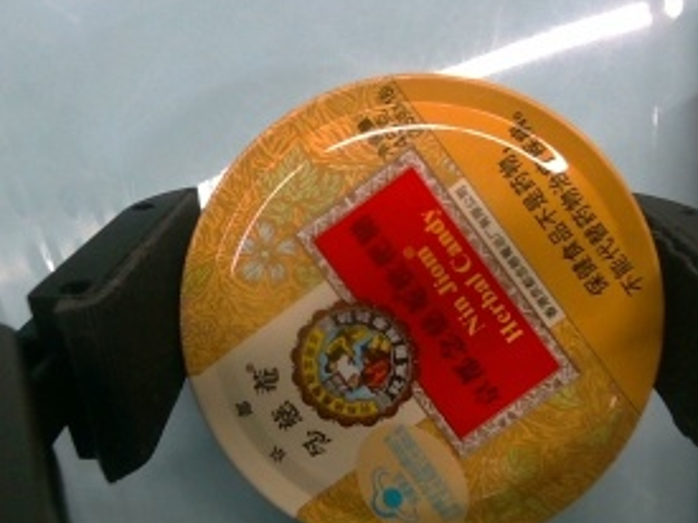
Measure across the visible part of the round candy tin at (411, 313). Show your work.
Physical size: about 6.4 cm
Endpoints: (184, 313), (661, 313)
Size in the image = 661 - 184 = 477 px
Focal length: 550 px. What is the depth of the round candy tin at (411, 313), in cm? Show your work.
Depth = focal length * physical size / size in the image = 550 * 6.4 / 477 = 7.4 cm
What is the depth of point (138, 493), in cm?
10.7
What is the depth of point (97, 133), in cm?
10.6
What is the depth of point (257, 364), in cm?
7.5
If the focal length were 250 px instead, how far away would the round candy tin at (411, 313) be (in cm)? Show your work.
Depth = focal length * physical size / size in the image = 250 * 6.4 / 477 = 3.4 cm
